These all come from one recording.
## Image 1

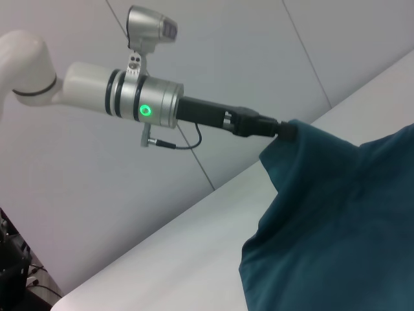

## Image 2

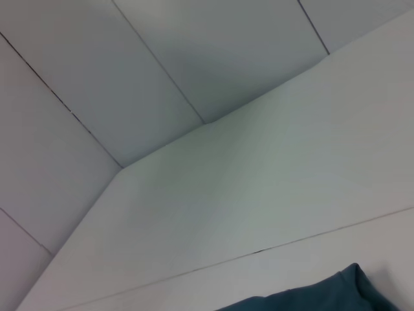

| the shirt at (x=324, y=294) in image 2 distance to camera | 37 cm |
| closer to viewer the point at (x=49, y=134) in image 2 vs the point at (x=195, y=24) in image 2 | The point at (x=195, y=24) in image 2 |
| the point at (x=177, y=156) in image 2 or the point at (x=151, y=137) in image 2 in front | The point at (x=177, y=156) in image 2 |
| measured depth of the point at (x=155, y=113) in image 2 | 119 cm |
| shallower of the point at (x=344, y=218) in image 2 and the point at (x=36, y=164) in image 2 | The point at (x=344, y=218) in image 2 |
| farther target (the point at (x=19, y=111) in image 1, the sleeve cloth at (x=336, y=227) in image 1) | The point at (x=19, y=111) in image 1 |
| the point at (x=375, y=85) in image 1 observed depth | 101 cm |
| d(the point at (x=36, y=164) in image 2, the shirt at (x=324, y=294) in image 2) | 99 cm |
